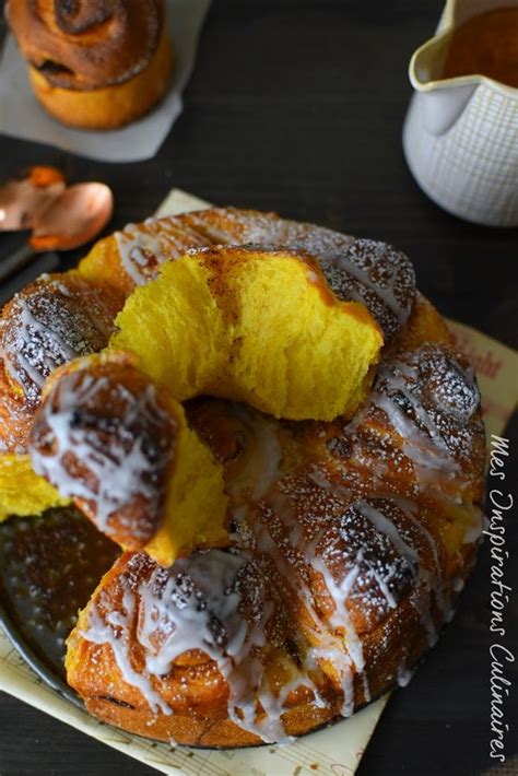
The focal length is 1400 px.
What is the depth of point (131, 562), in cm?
66.1
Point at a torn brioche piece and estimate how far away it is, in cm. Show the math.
Location: (252, 332)
Edges: (126, 306), (377, 359)
Size in pixels = √((377 − 126)² + (359 − 306)²) = 257 px
Real size ≈ 12.2 cm
Depth = focal length × real size / size in pixels = 1400 × 12.2 / 257 = 66.5 cm
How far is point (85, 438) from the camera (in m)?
0.571
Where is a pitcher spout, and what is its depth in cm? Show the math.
Location: (438, 87)
Edges: (430, 40), (447, 130)
Size in pixels = √((447 − 430)² + (130 − 40)²) = 92 px
Real size ≈ 4.9 cm
Depth = focal length × real size / size in pixels = 1400 × 4.9 / 92 = 74.6 cm
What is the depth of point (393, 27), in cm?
94.4
